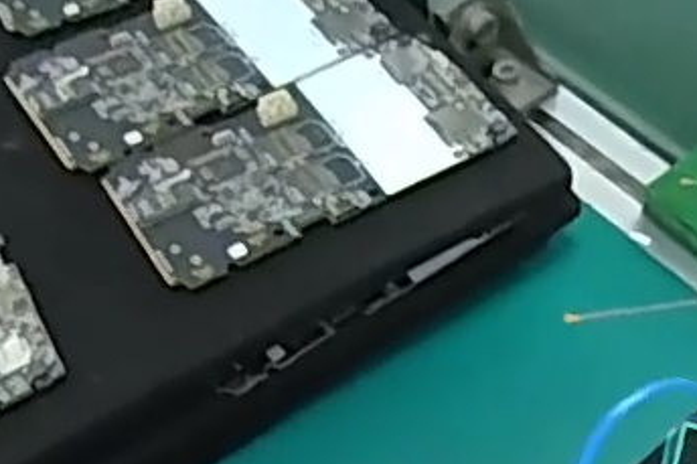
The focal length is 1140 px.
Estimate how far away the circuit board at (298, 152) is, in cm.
39.6
